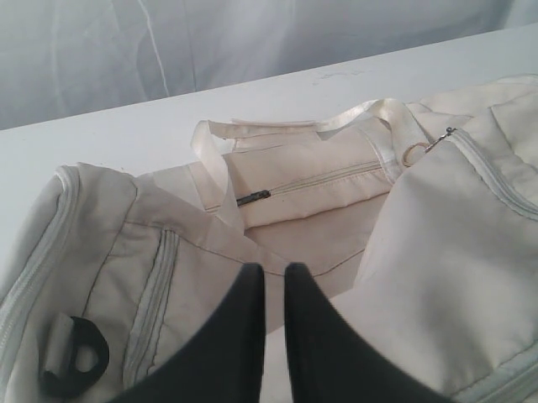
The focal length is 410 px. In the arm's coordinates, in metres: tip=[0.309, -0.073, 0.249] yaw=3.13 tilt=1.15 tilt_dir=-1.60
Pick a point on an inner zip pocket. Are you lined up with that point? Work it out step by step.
Inner zip pocket: pixel (252, 198)
Going straight down, the gripper lands: below the image
Gap right in the image: about -0.011 m
Gap up in the image: about 0.237 m
Image right, in the arm's axes = (cos(yaw), sin(yaw)) = (cos(3.13), sin(3.13)) = (-1.000, 0.012)
Image up, in the arm's axes = (-sin(yaw), cos(yaw)) = (-0.012, -1.000)
Move = gap right * image right + gap up * image up = -0.011 * (-1.000, 0.012) + 0.237 * (-0.012, -1.000) = (0.008, -0.237) m
Goal = tip + move = (0.309, -0.073) + (0.008, -0.237) = (0.317, -0.310) m
Distance to move = sqrt(0.008^2 + (-0.237)^2) = 0.237 m
Lined up (within 0.02 m)? 0.237 >= 0.02, so no
